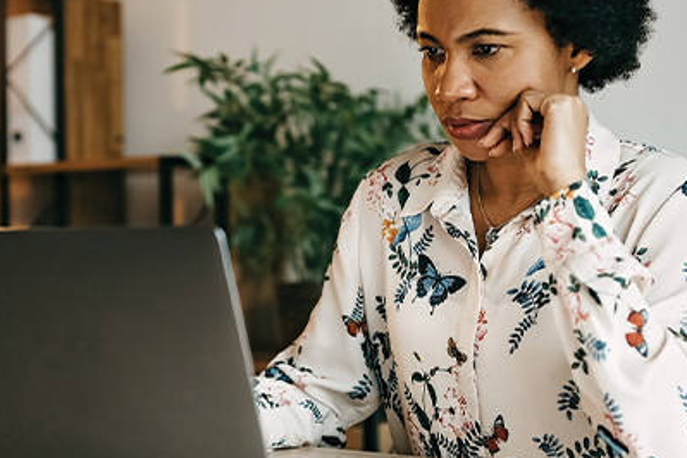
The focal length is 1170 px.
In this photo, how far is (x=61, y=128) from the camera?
303cm

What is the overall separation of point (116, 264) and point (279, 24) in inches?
81.6

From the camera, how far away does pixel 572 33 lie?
1.47 metres

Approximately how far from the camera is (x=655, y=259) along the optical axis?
1.28 m

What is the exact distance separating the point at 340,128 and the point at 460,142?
40.5 inches

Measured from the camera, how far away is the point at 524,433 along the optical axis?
139 centimetres

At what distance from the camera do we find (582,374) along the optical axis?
1150 millimetres

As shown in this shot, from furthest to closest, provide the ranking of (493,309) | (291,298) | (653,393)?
(291,298) → (493,309) → (653,393)

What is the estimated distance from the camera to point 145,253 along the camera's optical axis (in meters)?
0.85

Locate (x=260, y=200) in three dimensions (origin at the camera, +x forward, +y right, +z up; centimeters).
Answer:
(262, -19, 6)

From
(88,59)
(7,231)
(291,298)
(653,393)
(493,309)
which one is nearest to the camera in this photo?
(7,231)

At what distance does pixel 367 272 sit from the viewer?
5.09 feet

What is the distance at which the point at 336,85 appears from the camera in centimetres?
248

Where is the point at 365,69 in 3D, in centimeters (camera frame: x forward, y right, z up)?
(271, 5, 37)

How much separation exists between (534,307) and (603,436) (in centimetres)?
27

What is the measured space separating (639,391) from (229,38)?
2047mm

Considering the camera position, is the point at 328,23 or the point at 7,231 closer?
the point at 7,231

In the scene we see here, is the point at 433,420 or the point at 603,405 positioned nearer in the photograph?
the point at 603,405

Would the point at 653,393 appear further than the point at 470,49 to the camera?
No

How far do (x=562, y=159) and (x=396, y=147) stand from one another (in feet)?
4.15

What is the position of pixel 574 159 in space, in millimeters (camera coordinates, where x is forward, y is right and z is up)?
(1235, 240, 73)

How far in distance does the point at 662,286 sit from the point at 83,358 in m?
0.64

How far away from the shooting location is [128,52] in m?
3.17
